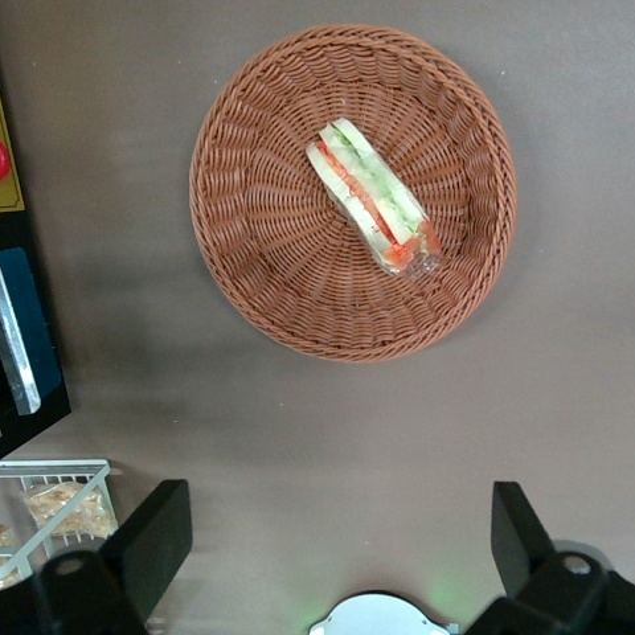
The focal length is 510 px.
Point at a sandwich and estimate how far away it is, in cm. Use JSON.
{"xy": [373, 211], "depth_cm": 39.9}
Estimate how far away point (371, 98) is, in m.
0.461
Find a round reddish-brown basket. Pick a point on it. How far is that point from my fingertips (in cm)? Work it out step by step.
Where the fingertips would meet: pixel (345, 488), depth ≈ 16.3 cm
Round reddish-brown basket: pixel (249, 250), depth ≈ 51.3 cm
Ahead = object depth − fingertip depth = 51.3 − 16.3 = 35.0 cm
Right of the fingertips ≈ -12.2 cm
Down from the fingertips ≈ -12.6 cm
Total distance = √(ahead² + right² + down²) = √(35.0² + (-12.2)² + (-12.6)²) = 39.1 cm
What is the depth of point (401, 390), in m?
0.568
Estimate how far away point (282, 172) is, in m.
0.490
